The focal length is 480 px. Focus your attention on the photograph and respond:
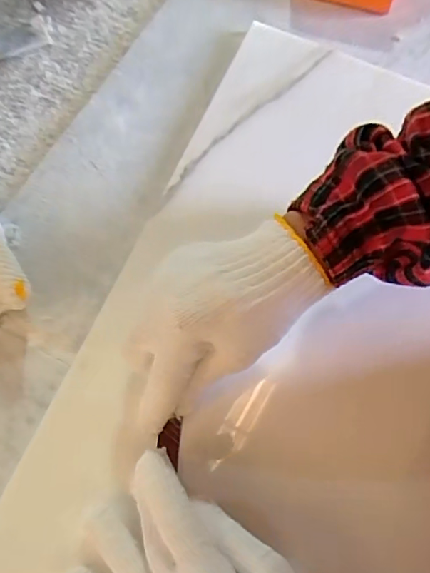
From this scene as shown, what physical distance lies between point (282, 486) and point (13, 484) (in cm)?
18.3

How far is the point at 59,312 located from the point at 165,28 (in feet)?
0.937

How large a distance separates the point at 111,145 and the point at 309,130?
6.58 inches

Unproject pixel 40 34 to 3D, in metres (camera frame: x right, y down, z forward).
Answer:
(-0.158, -0.215, 0.503)

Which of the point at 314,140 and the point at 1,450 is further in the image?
the point at 314,140

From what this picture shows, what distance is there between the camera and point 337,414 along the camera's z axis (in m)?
0.329

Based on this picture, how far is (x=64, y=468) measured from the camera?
30.6 centimetres

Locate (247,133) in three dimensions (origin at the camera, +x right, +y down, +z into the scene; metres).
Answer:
(0.027, -0.117, 0.438)

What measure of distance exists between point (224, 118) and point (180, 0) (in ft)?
0.473

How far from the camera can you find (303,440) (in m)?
0.321

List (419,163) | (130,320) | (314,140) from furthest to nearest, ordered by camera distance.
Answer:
(314,140), (130,320), (419,163)

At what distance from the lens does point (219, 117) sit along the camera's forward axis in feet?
1.425

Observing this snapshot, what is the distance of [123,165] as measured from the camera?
43.0 cm

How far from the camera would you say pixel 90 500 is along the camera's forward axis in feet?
0.964

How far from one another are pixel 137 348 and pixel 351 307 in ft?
0.547

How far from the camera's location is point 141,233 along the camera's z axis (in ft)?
1.287

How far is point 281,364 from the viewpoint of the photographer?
337mm

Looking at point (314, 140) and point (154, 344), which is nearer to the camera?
point (154, 344)

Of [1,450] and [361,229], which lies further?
[1,450]

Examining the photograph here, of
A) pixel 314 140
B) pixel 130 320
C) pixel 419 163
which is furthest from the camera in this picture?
pixel 314 140

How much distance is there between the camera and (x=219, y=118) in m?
0.434

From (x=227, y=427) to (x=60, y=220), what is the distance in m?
0.213

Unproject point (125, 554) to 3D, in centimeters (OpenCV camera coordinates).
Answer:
(-5.3, 15.9, 25.6)
